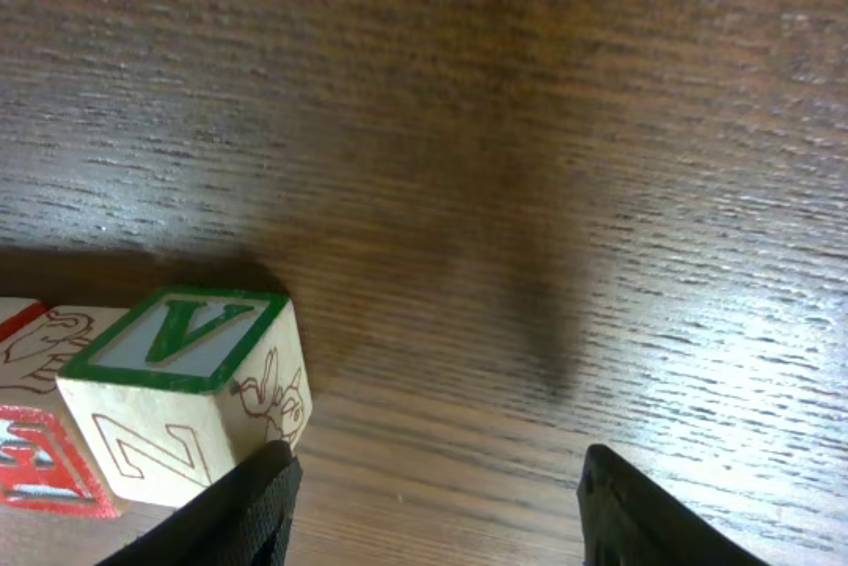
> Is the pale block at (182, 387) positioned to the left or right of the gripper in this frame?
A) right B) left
B)
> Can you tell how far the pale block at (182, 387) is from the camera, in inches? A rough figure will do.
3 in
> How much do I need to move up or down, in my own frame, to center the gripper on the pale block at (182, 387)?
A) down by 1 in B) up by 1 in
B)
